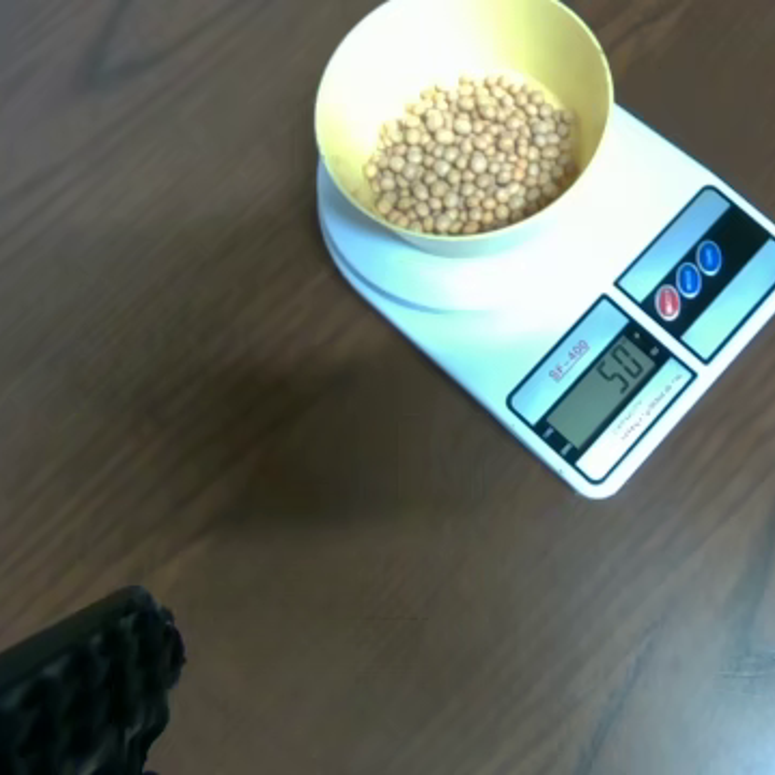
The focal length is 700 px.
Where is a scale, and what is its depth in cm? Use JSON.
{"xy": [745, 272], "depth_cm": 31.8}
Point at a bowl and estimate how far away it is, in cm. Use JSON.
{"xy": [461, 97], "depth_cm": 32.1}
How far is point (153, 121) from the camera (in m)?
0.39
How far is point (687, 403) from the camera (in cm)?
30.7
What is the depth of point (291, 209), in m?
0.37
